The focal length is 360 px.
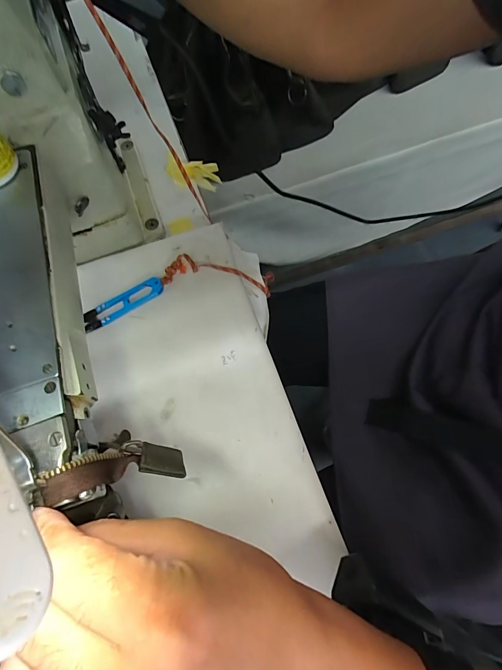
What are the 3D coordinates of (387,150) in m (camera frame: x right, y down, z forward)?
(0.251, -0.339, 0.683)

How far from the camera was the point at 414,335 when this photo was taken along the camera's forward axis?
0.469m

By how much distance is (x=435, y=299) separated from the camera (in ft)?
1.496

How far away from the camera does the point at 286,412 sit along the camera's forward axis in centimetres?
30.7

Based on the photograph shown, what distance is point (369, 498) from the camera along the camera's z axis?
0.378 metres

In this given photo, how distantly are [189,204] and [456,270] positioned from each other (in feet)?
1.096

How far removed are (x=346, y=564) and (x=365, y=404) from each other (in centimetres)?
24.9

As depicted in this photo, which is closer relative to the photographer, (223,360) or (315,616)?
(315,616)

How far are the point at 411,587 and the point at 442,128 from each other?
728 millimetres

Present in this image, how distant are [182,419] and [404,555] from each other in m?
0.245

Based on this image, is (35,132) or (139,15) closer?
(35,132)

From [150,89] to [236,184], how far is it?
0.788ft

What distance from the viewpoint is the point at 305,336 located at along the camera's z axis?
0.517m

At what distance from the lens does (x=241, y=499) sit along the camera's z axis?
28.9 cm

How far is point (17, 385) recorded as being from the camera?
18.8 centimetres

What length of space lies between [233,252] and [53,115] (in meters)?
0.201

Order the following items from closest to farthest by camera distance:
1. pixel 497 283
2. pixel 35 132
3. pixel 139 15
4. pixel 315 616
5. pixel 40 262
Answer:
pixel 315 616, pixel 40 262, pixel 35 132, pixel 139 15, pixel 497 283

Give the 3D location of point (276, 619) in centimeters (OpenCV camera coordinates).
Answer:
(1.0, 11.5, 14.1)

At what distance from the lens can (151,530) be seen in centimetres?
16.3

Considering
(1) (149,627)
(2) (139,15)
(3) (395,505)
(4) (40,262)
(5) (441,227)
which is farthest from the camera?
(5) (441,227)

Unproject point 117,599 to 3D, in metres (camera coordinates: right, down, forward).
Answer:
(-0.044, 0.088, 0.114)

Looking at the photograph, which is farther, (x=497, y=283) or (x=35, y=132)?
(x=497, y=283)

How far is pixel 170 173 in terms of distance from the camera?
43.9 centimetres
